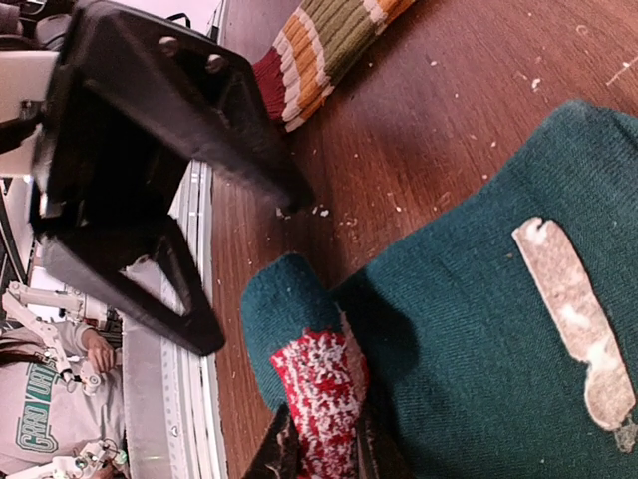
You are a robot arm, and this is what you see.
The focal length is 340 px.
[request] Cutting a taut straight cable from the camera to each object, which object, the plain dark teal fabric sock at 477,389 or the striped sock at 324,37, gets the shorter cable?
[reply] The plain dark teal fabric sock.
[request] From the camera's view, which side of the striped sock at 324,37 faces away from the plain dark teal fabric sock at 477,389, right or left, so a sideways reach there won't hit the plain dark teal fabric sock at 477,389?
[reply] Left.
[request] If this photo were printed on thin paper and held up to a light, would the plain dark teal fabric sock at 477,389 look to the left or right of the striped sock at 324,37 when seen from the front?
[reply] Right.
